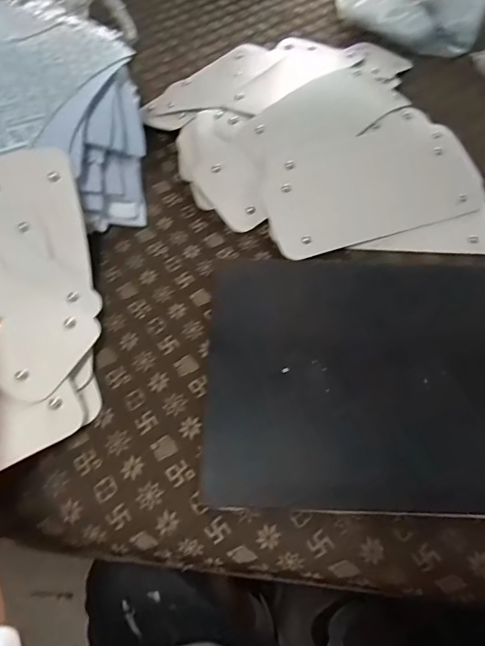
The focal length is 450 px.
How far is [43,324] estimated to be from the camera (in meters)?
0.49

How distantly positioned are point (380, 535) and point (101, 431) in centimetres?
28.7

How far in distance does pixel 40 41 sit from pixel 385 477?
0.69 m

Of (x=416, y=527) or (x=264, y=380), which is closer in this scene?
(x=416, y=527)

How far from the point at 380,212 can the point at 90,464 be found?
0.46 m

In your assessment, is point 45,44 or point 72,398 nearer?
point 72,398

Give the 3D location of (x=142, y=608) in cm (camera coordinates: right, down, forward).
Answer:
(-11.7, 32.9, 52.2)

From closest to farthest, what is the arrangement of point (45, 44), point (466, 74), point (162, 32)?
point (45, 44)
point (466, 74)
point (162, 32)

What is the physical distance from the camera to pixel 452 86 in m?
0.75

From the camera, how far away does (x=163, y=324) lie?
1.747 feet

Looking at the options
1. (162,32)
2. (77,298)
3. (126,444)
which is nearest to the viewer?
(126,444)

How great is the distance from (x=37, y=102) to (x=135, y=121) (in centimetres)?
12.1

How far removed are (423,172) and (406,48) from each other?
376 millimetres

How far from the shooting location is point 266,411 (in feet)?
1.58

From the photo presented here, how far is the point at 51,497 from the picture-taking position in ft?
1.42

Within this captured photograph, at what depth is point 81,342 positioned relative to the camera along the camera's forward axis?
0.49 metres

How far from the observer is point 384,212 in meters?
0.59

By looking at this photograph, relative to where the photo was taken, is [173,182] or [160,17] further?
[160,17]

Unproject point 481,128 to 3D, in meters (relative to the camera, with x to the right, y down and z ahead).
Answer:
(0.378, -0.307, 0.720)

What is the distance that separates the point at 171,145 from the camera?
678 mm

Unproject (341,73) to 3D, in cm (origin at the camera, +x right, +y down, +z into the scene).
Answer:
(15.8, -40.1, 72.1)

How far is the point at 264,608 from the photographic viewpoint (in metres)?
0.77

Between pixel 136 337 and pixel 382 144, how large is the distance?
421mm
